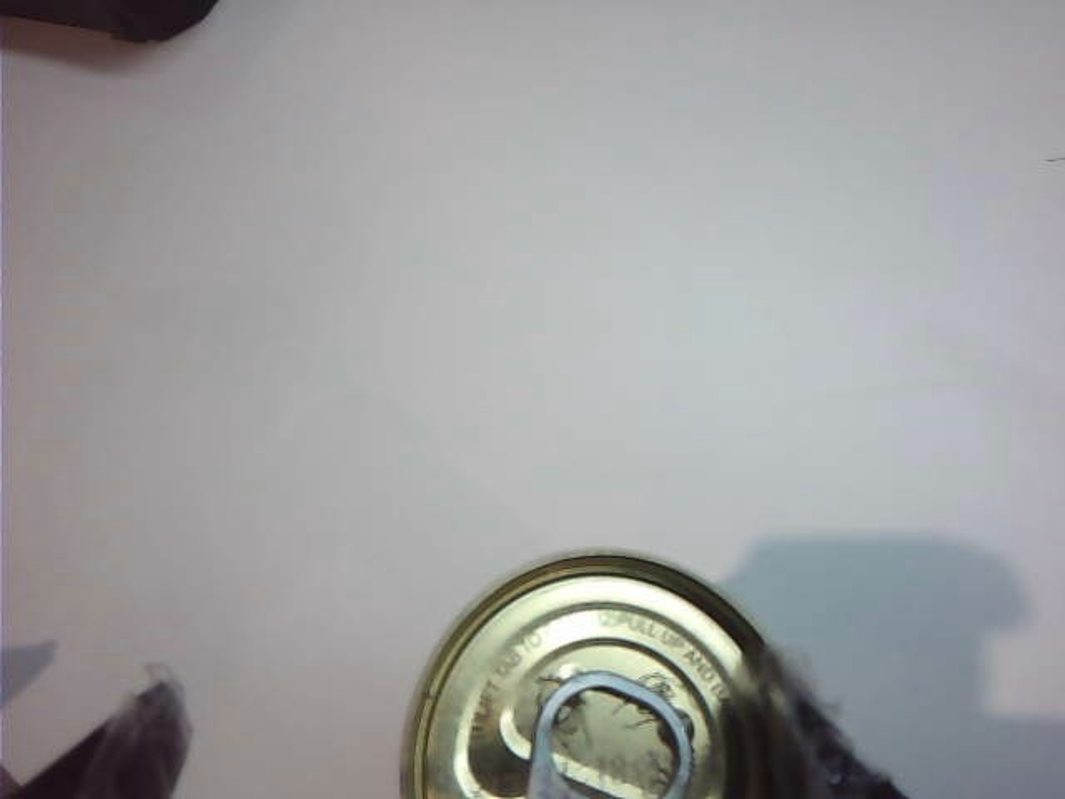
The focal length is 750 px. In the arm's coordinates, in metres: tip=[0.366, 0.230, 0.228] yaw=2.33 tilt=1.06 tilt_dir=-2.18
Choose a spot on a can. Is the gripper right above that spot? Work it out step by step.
Can: at (596, 674)
Spot straight below the gripper: (519, 704)
Gap right in the image ≈ 0.012 m
Gap up in the image ≈ 0.004 m
Image right, in the arm's axes = (cos(yaw), sin(yaw)) = (cos(2.33), sin(2.33)) = (-0.688, 0.725)
Image up, in the arm's axes = (-sin(yaw), cos(yaw)) = (-0.725, -0.688)
Move = gap right × image right + gap up × image up = 0.012 × (-0.688, 0.725) + 0.004 × (-0.725, -0.688) = (-0.011, 0.006) m
New position = tip + move = (0.366, 0.230) + (-0.011, 0.006) = (0.355, 0.236) m
Length of the move = √((-0.011)² + 0.006²) = 0.013 m
Lined up (within 0.02 m)? 0.013 < 0.02, so yes
